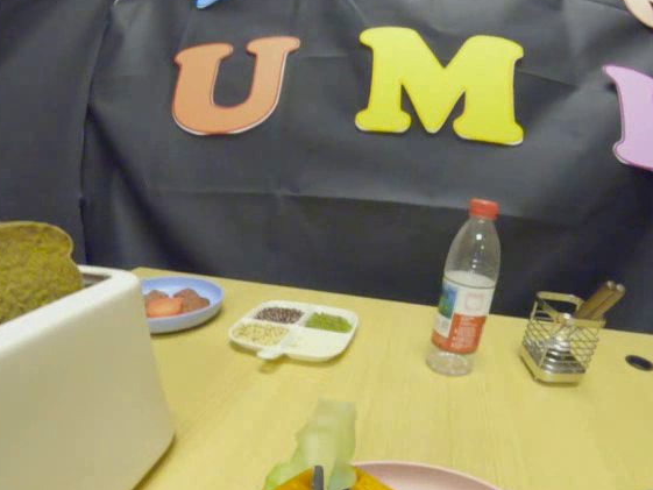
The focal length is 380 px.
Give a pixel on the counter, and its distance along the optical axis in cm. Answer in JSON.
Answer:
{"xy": [523, 427], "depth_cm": 29.7}

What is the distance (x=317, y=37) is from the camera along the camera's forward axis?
2.497 ft

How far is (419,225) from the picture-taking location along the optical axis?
0.762 metres

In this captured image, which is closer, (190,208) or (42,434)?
(42,434)

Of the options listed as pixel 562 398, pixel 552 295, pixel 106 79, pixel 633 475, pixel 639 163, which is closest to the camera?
pixel 633 475

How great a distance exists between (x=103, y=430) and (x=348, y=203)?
67.7 centimetres

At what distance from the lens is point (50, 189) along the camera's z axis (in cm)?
73.9

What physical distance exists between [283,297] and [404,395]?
1.218ft

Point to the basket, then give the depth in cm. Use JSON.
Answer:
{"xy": [560, 346], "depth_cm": 39.3}

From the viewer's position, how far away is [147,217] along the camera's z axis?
85.9cm

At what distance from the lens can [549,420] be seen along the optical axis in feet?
1.007

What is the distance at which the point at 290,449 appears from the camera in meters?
0.269

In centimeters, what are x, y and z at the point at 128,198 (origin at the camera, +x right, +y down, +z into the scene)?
(-50.3, -15.7, 86.1)

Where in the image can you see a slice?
(8, 276)

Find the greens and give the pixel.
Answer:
(326, 440)

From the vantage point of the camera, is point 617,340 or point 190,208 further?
point 190,208

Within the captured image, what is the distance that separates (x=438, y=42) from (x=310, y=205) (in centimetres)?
53.5

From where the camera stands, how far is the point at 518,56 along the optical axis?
671mm

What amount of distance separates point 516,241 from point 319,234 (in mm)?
421

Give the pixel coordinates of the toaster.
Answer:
(23, 427)

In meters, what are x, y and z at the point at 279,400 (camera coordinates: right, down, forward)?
(-0.049, 0.179, 0.347)

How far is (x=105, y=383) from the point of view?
0.185m
